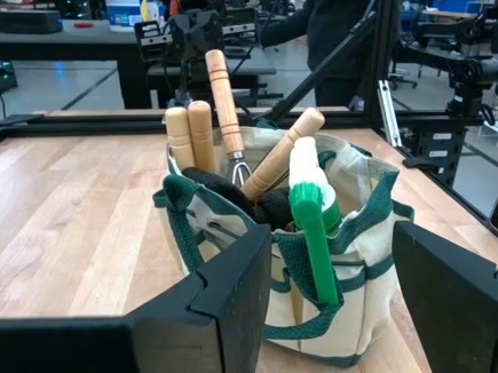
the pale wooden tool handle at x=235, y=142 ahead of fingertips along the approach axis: 21 cm
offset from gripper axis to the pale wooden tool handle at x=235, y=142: 6 cm left; 3 cm down
